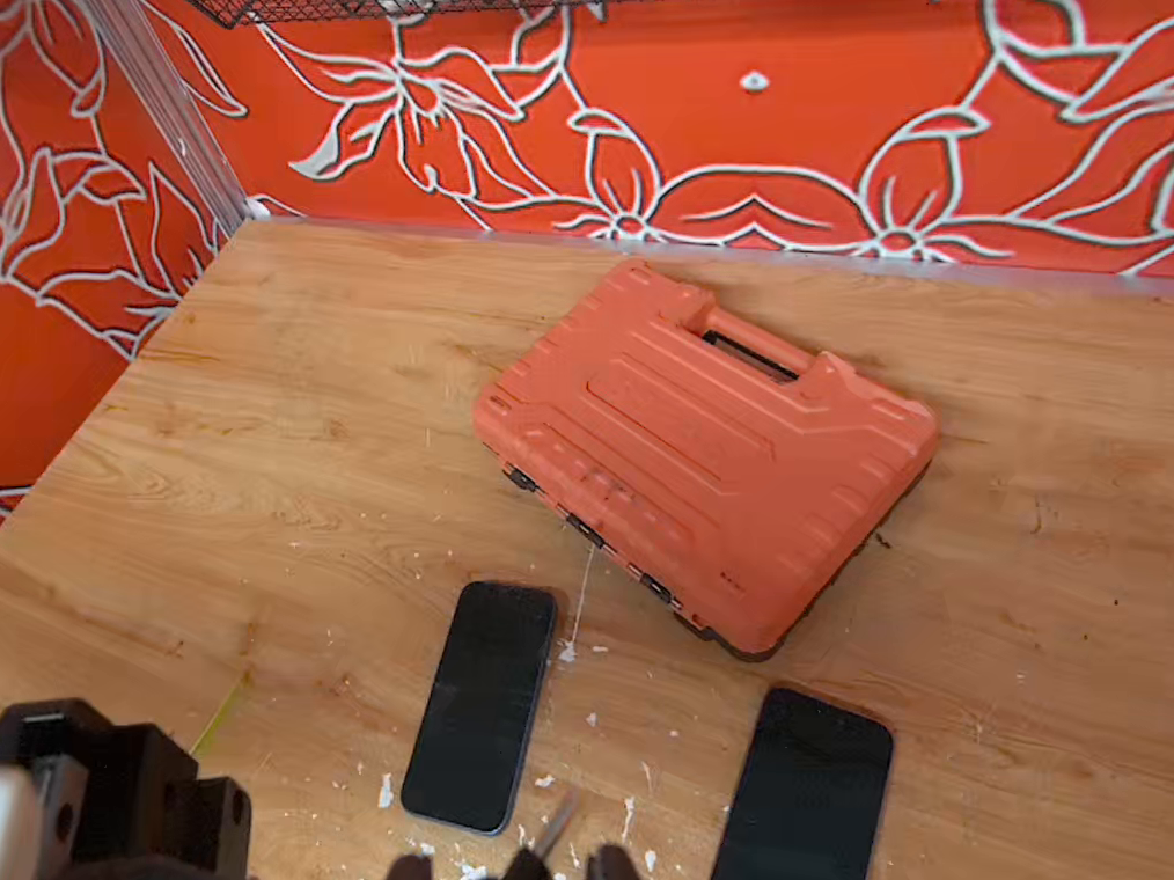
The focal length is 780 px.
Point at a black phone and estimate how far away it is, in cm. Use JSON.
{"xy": [469, 752], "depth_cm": 48.4}
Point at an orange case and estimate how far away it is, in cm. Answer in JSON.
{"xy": [724, 453], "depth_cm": 49.6}
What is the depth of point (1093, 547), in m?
0.46
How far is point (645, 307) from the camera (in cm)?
58.5
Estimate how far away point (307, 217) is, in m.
0.91
